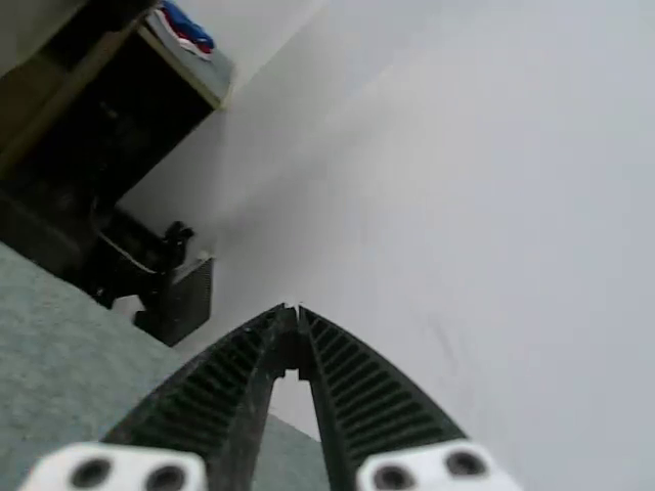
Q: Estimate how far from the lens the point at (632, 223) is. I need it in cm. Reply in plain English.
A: Approximately 51.2 cm.
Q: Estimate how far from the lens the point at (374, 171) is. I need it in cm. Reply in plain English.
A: Approximately 88.3 cm.
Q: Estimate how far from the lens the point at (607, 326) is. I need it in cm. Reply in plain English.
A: Approximately 47.9 cm.
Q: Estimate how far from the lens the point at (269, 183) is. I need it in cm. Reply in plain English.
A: Approximately 114.3 cm.
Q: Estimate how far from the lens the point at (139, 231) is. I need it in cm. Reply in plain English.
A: Approximately 155.2 cm.
